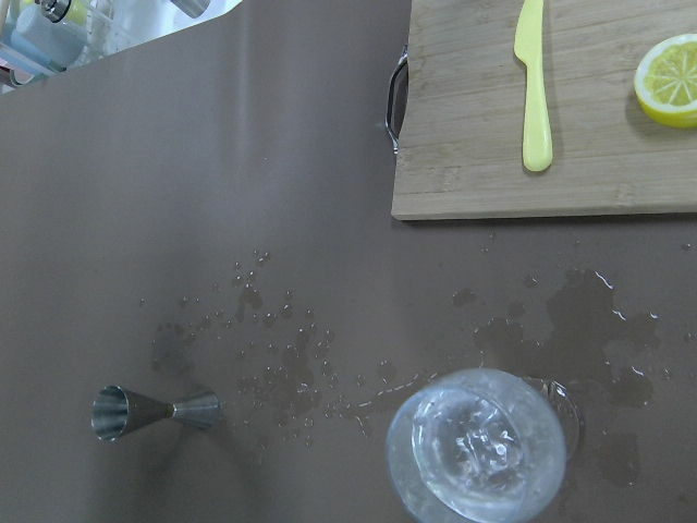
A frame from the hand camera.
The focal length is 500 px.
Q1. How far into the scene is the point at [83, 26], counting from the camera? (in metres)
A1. Approx. 0.83 metres

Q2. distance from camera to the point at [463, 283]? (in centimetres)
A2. Approx. 43 centimetres

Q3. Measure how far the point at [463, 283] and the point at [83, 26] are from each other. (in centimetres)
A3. Approx. 79 centimetres

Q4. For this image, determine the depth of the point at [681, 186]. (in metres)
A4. Approx. 0.35 metres

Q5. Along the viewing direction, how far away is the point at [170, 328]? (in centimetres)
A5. Approx. 59 centimetres

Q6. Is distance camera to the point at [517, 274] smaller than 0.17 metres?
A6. No

